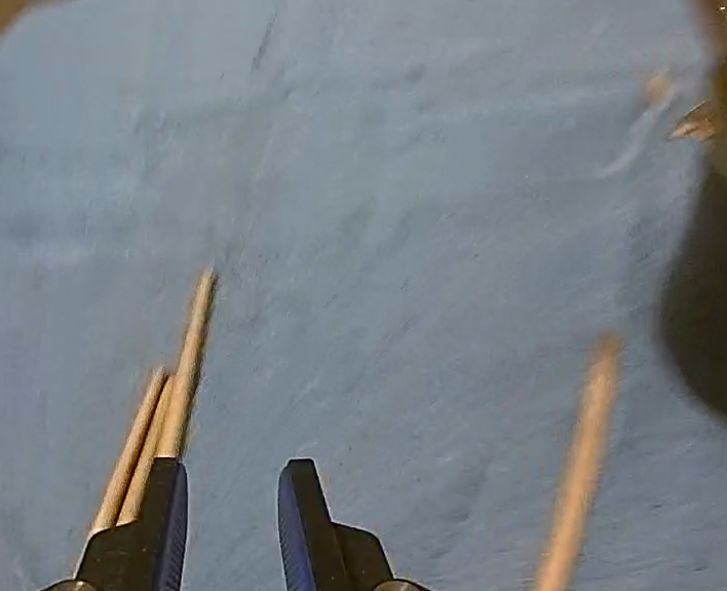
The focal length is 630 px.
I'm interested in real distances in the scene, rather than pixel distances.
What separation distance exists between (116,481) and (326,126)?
0.19 m

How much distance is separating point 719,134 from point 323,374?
0.15 meters

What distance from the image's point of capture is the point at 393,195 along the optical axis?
27.0 cm

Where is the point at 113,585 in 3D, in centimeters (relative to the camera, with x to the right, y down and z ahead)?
(-3.4, 4.1, 7.8)

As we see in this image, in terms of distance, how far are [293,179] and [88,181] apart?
4.58 inches

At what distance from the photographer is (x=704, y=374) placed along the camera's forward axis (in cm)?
18.0

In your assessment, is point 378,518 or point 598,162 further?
point 598,162

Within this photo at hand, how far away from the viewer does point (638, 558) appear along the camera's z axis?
0.552 feet

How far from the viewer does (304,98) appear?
1.058 ft

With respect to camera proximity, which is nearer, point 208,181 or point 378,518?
point 378,518

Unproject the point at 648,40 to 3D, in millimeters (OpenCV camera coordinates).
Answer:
(172, -144, 320)

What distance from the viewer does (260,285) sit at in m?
0.25

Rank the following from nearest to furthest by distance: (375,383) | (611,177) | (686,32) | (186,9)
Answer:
(375,383) → (611,177) → (686,32) → (186,9)

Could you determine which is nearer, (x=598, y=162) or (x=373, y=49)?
(x=598, y=162)

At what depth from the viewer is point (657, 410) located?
196 mm

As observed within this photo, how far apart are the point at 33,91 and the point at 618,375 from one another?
406 millimetres

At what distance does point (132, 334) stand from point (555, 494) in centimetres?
17.1

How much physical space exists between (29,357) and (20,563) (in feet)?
0.31

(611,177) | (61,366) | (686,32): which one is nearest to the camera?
(61,366)

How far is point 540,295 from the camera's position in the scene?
0.753 ft

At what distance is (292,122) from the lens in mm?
311

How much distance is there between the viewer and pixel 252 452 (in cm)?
20.6

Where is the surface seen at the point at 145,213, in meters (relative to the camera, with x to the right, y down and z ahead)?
(-0.103, -0.040, 0.287)
